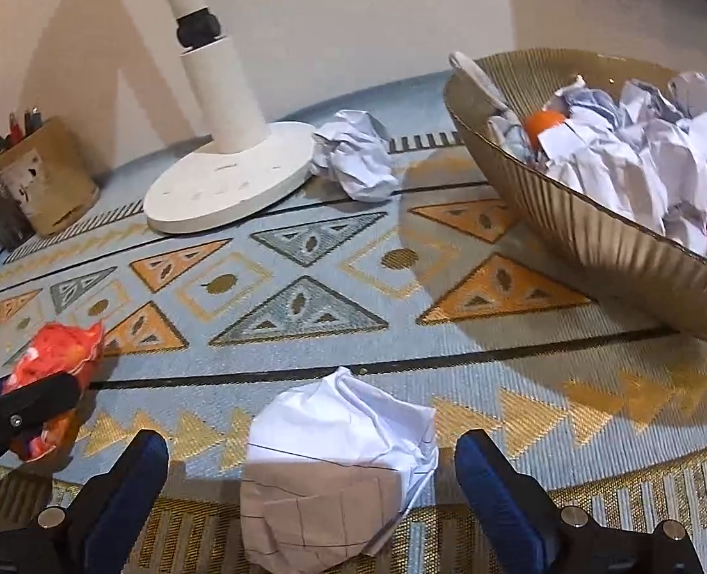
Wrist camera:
Work out whether the point at (25, 166) or the crumpled white paper ball @ (336, 474) is the more distant one. Answer in a sentence.
Depth comparison of the point at (25, 166) and the crumpled white paper ball @ (336, 474): the farther is the point at (25, 166).
farther from camera: the point at (264, 307) or the point at (604, 298)? Answer in a sentence.
Of the point at (264, 307) and the point at (604, 298), the one farther from the camera is the point at (264, 307).
Judging from the image, how far is the point at (369, 82) from the gold ribbed basket @ (624, 257)? Report lengths in millimetres. Answer in a sentence.
The point at (369, 82) and the gold ribbed basket @ (624, 257) sit about 318 millimetres from each other.
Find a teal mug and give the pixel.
There isn't a teal mug in this view.
